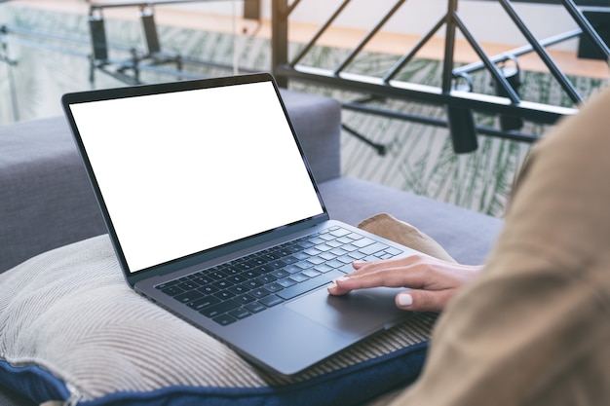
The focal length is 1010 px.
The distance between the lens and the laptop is one thousand one hundred thirty-six millimetres.
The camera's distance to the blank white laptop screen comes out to one thousand one hundred forty-four millimetres.
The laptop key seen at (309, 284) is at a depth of one thousand twenty-nine millimetres.
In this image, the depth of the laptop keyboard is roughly one thousand forty-nine millimetres.
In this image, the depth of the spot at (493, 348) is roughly six hundred twenty-one millimetres.
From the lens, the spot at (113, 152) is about one thousand eighty-four millimetres away.
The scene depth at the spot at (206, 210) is one thousand one hundred twenty-five millimetres.
